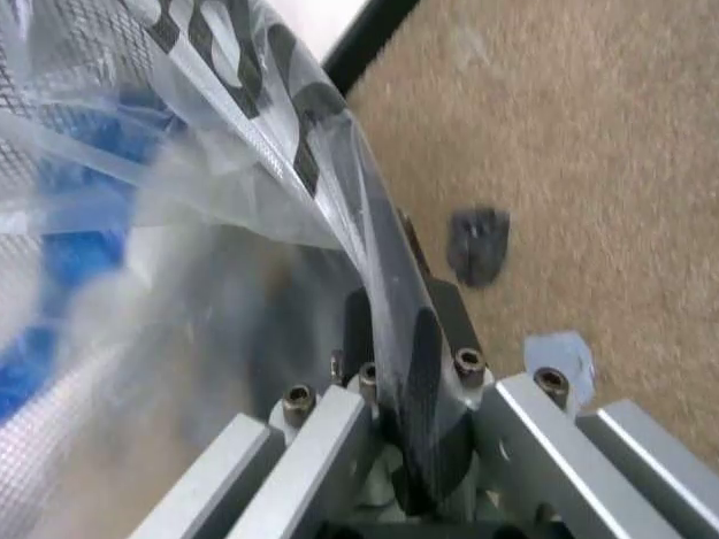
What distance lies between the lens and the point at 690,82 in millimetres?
301

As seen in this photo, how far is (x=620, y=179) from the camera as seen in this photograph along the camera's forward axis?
1.036 feet

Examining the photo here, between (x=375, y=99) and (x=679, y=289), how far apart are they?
318 mm

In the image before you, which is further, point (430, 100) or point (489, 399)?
point (430, 100)

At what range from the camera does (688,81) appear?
302 millimetres

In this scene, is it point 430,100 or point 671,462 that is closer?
point 671,462

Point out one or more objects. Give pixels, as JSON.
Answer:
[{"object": "see-through plastic film", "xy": [161, 224]}]

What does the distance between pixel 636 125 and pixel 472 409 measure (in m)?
0.326

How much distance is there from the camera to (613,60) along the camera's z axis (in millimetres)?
328

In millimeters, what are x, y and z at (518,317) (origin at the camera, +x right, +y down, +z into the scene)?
(144, 33, 341)

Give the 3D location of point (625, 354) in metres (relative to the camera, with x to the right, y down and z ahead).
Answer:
(0.212, 0.051, 0.300)

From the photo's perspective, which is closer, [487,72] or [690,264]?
[690,264]

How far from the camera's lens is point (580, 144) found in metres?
0.334

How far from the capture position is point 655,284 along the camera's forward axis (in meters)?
0.296

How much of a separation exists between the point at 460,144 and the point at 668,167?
0.561 feet

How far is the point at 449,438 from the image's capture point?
0.287 feet

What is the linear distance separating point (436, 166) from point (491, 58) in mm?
96

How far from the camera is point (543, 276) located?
33.5cm
